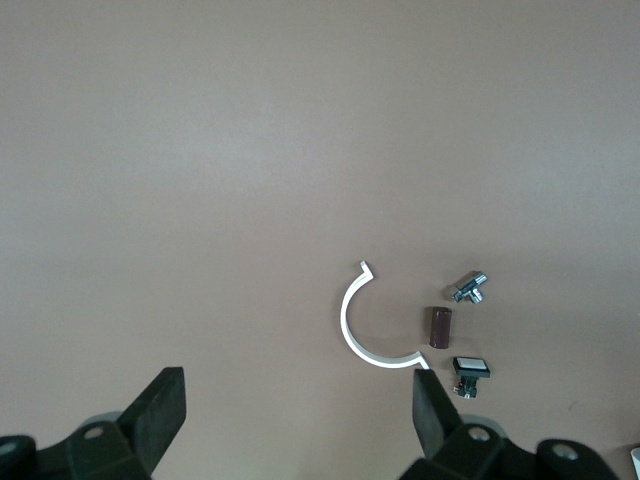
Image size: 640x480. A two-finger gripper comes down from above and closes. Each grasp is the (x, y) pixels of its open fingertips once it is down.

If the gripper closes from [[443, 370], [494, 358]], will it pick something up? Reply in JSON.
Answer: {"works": true}

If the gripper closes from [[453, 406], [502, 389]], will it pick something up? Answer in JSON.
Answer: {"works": false, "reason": "misses"}

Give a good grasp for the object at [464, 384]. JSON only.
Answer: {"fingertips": [[443, 371], [495, 368]]}

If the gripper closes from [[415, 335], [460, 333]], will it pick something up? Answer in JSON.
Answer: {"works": true}

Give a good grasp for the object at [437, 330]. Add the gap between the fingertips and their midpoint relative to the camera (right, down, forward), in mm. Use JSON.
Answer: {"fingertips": [[424, 324], [453, 326]], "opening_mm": 47, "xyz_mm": [185, 130, 620]}

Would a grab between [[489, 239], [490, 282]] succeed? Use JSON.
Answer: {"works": false, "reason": "misses"}

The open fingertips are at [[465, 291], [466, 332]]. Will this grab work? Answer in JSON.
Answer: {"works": false, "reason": "finger_hits_object"}

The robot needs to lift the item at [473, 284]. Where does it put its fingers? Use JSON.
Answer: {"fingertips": [[459, 275], [481, 305]]}

